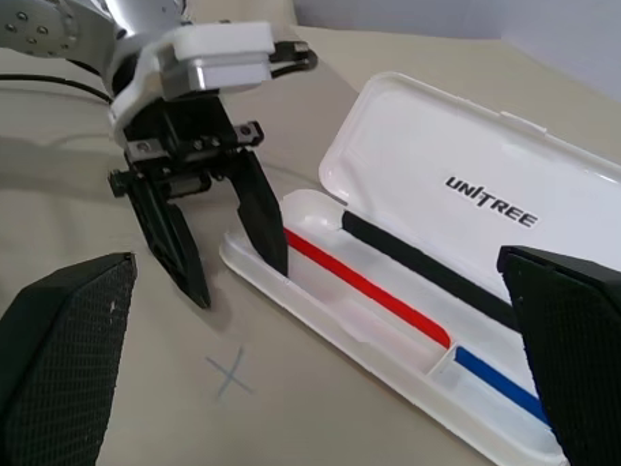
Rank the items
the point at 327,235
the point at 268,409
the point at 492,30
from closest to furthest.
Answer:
the point at 268,409, the point at 327,235, the point at 492,30

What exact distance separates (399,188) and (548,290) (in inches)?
8.46

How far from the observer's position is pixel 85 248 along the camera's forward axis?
29.1cm

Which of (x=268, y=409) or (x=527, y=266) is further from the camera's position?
(x=268, y=409)

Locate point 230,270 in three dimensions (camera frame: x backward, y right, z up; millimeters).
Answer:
(-297, -45, -21)

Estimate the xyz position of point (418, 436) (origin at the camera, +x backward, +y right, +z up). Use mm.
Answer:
(-227, 45, -85)

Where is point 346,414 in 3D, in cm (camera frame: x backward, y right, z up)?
(-23.2, 1.5, -7.8)

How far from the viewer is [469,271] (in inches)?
11.01

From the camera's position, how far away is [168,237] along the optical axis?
25.8 centimetres

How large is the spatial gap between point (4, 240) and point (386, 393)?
0.218m

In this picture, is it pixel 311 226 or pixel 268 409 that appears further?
pixel 311 226

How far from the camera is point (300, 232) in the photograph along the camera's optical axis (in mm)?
320

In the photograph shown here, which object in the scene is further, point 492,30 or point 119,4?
point 492,30

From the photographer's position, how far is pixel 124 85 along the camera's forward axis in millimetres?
275

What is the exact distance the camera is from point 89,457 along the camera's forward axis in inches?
2.94

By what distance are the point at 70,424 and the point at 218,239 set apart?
0.820 feet

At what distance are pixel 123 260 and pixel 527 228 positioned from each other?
0.728 ft

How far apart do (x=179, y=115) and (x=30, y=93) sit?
0.781ft

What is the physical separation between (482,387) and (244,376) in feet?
0.359

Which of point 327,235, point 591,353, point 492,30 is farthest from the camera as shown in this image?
point 492,30

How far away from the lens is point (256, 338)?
0.261 metres

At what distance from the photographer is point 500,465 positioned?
0.211 m

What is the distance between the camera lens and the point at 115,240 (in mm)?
301
